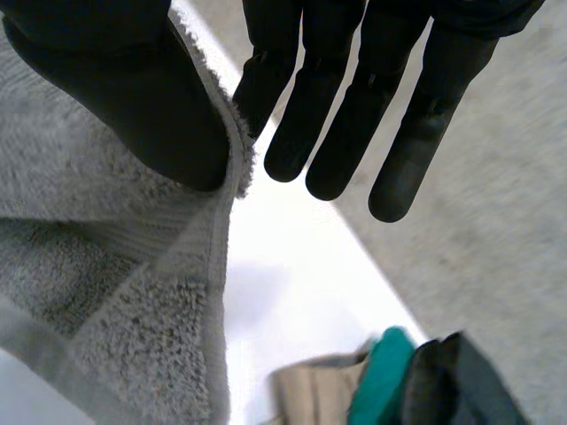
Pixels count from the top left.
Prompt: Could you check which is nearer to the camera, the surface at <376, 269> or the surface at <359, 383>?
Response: surface at <359, 383>

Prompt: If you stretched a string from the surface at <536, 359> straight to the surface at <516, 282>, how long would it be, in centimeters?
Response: 13.0

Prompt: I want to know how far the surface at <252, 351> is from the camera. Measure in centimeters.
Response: 32.7

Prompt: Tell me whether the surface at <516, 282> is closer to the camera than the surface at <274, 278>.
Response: no

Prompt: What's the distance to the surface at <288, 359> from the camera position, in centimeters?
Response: 35.0

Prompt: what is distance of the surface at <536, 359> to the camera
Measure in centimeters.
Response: 55.1

